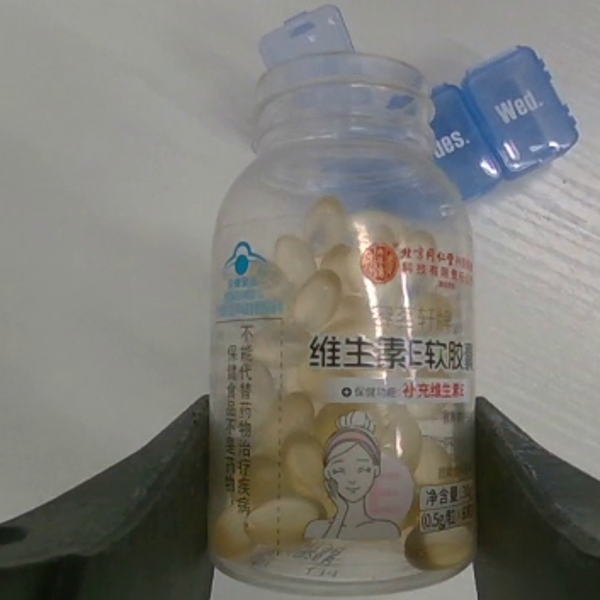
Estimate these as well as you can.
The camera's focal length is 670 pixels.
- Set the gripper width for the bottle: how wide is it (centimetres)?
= 4.6
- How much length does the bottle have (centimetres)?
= 9.3
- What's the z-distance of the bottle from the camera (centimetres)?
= 10.5
